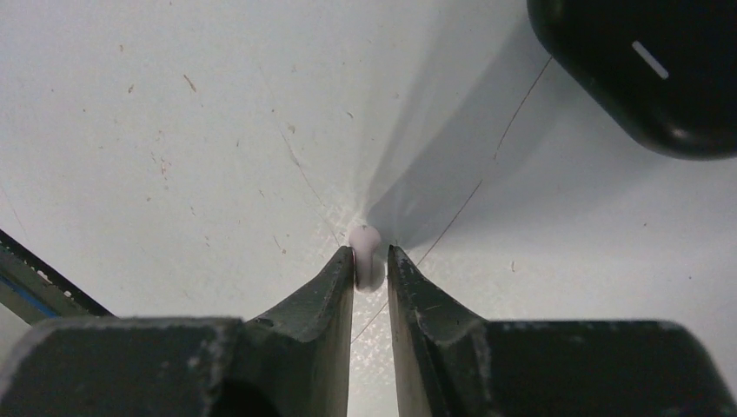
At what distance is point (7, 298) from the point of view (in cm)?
36.8

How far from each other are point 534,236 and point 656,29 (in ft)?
0.234

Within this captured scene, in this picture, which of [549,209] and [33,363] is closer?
[33,363]

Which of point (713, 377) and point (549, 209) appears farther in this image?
point (549, 209)

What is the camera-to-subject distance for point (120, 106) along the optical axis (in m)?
0.176

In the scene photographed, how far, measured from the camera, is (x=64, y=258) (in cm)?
28.5

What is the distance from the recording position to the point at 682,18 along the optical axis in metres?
0.070

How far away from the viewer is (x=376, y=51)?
11.8 centimetres

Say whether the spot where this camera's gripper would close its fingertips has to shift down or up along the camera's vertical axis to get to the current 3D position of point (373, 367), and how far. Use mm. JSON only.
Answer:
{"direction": "down", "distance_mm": 67}

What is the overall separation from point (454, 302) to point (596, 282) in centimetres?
6.9

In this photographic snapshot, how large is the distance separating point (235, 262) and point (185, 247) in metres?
0.035

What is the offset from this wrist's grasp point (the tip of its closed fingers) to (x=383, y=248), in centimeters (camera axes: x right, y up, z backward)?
(0.6, 0.1, -0.7)

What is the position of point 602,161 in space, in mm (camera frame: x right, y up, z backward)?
(67, 14, -108)

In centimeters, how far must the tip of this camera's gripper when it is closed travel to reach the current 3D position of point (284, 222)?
4.7

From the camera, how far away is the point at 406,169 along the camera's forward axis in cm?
13.5

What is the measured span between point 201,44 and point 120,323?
0.137 meters

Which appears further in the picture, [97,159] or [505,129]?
[97,159]

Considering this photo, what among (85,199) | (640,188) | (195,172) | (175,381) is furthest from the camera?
(85,199)

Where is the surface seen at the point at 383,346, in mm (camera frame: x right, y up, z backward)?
(6, -69, -189)

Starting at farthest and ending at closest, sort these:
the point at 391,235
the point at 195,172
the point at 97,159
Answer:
the point at 97,159 > the point at 195,172 > the point at 391,235

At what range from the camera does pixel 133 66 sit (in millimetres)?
161

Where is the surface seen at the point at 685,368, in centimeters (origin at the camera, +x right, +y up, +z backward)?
(2.7, -1.4, -3.2)

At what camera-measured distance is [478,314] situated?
15.4cm

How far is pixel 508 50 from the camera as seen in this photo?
0.104 metres

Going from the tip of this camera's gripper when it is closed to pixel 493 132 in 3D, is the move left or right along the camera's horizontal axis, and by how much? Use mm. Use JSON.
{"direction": "right", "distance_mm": 38}

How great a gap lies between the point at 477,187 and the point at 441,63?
0.138 ft

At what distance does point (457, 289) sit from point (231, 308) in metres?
0.145
